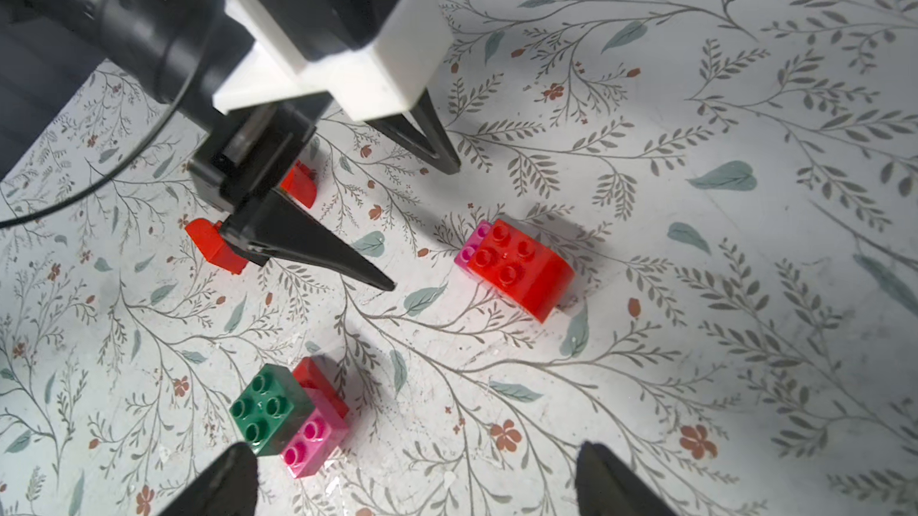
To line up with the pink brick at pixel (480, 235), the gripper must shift right.
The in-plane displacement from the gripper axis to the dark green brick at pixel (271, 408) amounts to 80 millimeters left and 79 millimeters down.
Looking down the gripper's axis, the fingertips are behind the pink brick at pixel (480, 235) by 157 millimeters.
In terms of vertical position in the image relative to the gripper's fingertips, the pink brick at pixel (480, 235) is further up.
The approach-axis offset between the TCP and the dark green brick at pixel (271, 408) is 87 millimeters.
